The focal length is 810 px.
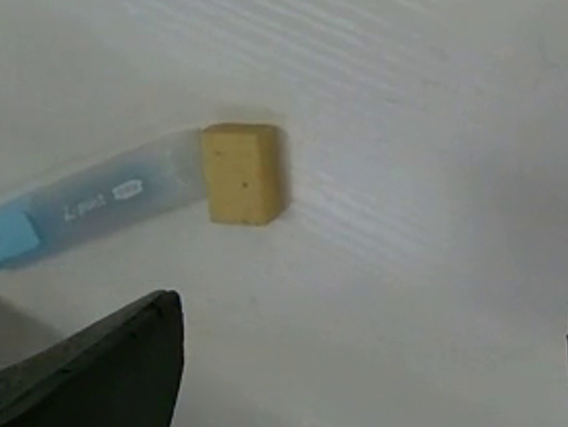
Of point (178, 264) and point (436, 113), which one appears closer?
point (436, 113)

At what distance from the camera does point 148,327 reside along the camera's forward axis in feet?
0.45

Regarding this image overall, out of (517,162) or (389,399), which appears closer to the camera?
(517,162)

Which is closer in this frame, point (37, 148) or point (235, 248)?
point (235, 248)

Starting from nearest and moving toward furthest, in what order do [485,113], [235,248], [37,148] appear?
[485,113]
[235,248]
[37,148]

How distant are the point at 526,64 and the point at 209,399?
0.603ft

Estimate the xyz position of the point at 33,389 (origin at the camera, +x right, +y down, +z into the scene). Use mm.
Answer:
(-30, 21, 103)

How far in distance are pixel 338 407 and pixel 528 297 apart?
0.291ft

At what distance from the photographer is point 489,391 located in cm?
27.4

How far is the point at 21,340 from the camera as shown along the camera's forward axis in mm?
359

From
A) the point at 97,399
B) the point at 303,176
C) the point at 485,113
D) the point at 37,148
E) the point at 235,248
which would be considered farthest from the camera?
the point at 37,148

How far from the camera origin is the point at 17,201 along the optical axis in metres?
0.32

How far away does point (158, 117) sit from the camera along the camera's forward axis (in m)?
0.29

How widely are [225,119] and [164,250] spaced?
61mm

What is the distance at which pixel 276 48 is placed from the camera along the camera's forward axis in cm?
26.1

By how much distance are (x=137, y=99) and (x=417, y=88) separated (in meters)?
0.10

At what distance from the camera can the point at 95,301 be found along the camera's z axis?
33.4 cm

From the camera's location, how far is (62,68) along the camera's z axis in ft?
0.98

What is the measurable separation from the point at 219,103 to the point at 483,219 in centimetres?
9.7

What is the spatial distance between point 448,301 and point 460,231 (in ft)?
0.09

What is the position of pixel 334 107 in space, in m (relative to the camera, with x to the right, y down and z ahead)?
(0.017, -0.034, 0.260)

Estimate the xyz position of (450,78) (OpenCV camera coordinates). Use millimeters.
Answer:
(51, -41, 241)

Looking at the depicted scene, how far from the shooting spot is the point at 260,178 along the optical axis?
268 millimetres
